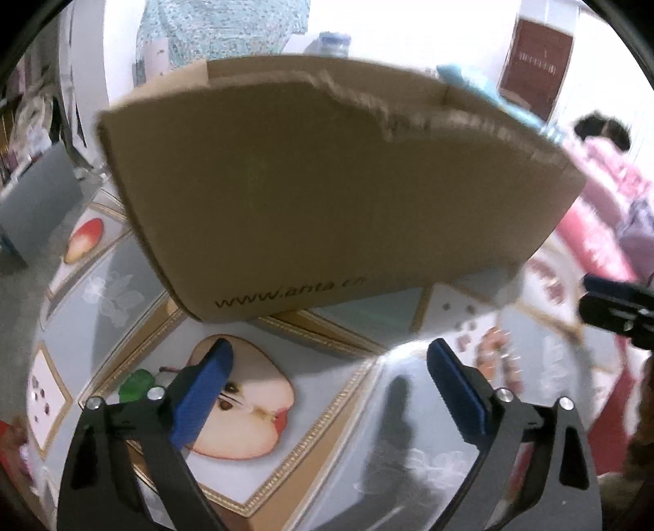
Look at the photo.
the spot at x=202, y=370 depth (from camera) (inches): 3.2
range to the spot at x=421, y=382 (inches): 4.9
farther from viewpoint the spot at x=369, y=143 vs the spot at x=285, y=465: spot at x=285, y=465
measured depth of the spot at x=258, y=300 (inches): 4.7
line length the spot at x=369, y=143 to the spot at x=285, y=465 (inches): 5.1
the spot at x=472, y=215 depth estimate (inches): 4.1
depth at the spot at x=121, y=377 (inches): 3.9
